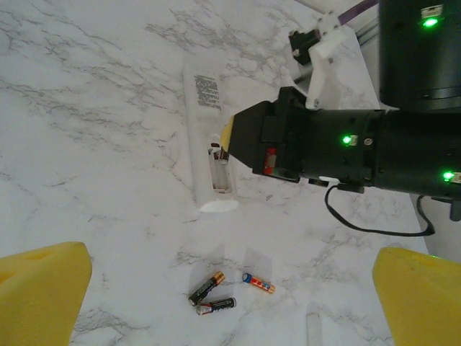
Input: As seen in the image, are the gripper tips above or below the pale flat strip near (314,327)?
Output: above
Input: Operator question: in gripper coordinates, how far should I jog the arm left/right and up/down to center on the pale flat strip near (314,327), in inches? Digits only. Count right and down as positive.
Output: (4.1, 10.8)
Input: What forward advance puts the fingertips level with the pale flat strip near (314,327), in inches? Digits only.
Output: 5.7
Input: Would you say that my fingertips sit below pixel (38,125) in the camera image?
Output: yes
